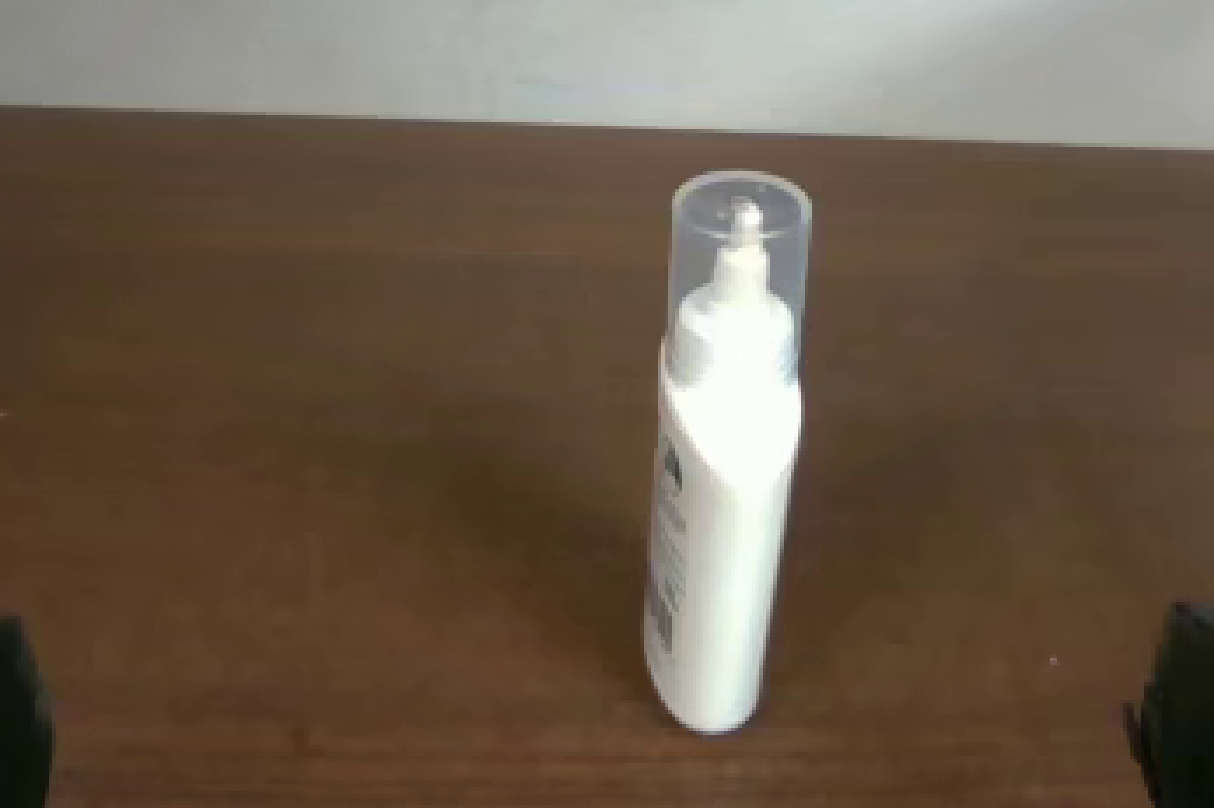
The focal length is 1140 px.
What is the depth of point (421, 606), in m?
0.32
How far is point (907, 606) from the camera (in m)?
0.33
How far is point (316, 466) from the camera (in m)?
0.37
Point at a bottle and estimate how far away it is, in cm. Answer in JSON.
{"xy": [729, 400], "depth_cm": 24.5}
